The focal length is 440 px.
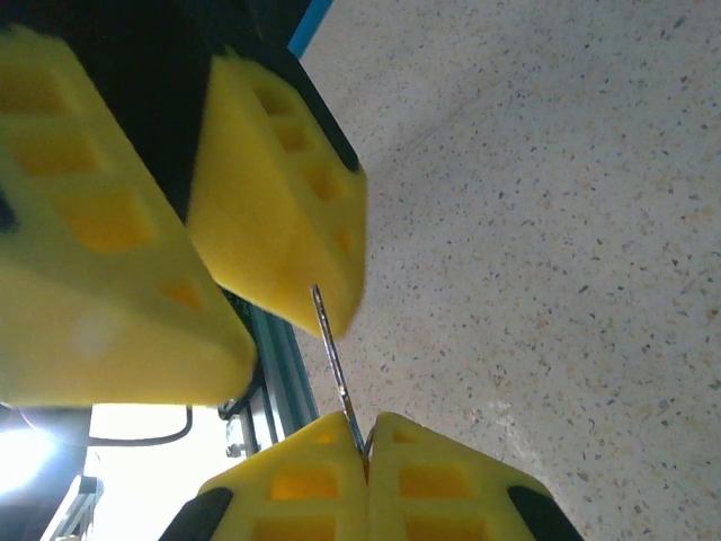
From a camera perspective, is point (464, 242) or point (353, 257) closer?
point (353, 257)

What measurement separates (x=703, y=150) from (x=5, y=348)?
8.78 inches

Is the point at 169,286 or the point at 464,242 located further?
the point at 464,242

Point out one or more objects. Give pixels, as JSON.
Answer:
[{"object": "key", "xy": [336, 378]}]

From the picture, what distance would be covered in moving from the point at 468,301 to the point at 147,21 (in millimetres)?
193

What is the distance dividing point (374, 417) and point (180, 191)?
199mm

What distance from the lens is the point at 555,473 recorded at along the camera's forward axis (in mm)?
182

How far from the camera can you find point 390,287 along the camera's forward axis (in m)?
0.293

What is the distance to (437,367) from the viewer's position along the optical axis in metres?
0.245

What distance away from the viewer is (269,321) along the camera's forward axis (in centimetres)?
40.7

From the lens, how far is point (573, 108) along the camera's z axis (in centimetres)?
22.2

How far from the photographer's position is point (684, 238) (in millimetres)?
169

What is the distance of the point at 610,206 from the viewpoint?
195mm

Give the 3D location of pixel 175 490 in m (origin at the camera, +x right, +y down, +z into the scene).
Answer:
(-0.202, 0.233, 0.473)

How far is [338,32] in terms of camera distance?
464mm

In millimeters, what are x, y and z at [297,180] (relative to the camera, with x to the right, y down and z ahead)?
(-13, -19, 89)

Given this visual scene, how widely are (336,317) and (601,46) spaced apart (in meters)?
0.219

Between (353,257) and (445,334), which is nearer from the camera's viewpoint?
(353,257)
